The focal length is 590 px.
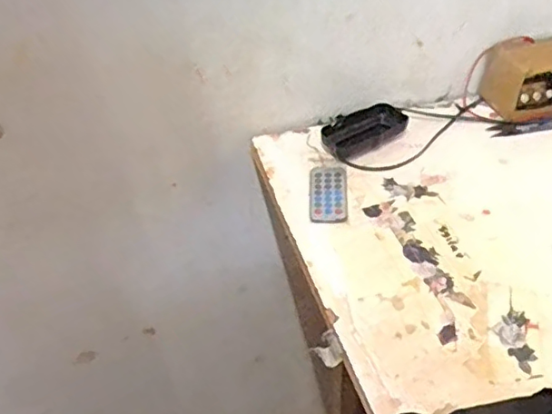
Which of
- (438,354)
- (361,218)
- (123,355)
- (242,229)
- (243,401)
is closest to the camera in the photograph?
(438,354)

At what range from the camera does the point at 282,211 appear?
0.636m

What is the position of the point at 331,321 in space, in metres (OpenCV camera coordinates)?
(0.051, 0.104, 0.532)

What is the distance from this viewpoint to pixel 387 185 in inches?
25.67

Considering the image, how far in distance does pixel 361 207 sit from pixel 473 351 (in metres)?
0.199

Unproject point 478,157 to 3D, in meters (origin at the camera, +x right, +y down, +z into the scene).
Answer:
(0.238, -0.058, 0.675)

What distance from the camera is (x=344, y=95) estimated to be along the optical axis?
728mm

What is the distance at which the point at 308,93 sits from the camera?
719 millimetres

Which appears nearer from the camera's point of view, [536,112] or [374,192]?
[374,192]

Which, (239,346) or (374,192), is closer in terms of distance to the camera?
(374,192)

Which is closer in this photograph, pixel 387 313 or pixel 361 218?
pixel 387 313

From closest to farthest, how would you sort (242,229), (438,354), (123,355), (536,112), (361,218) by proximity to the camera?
1. (438,354)
2. (361,218)
3. (536,112)
4. (242,229)
5. (123,355)

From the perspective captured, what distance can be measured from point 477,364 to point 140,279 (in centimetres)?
49.9

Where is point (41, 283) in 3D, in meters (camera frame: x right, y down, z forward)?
(-0.300, 0.098, 0.791)

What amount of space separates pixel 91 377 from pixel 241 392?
281 mm

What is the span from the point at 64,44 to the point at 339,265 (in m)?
0.385

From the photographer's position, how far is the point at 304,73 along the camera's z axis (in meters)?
0.702

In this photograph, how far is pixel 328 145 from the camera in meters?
0.700

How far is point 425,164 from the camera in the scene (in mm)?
676

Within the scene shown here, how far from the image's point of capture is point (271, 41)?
0.669 m

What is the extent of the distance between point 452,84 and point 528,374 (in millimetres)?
416

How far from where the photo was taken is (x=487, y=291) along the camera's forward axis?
0.536 meters

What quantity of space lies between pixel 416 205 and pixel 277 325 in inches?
17.30
